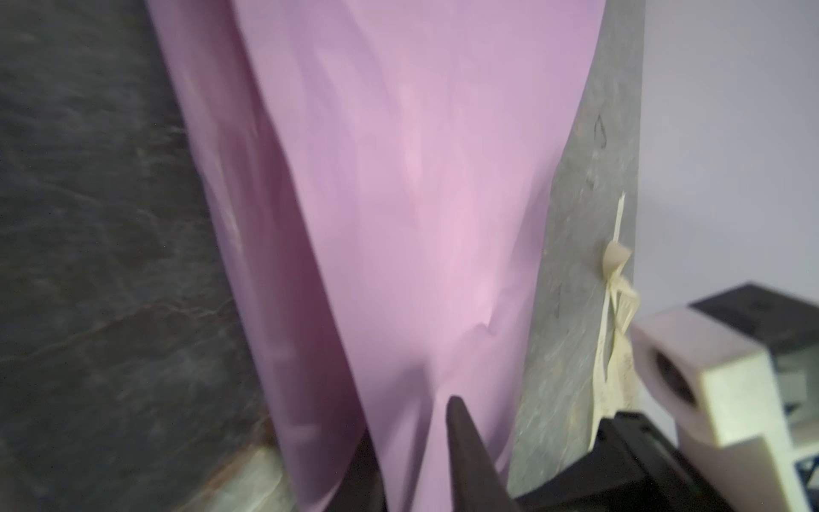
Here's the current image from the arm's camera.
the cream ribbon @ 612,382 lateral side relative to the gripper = Right.
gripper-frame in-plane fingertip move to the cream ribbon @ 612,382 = Right 273 mm, down 239 mm.
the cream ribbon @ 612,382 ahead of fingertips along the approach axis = 212 mm.
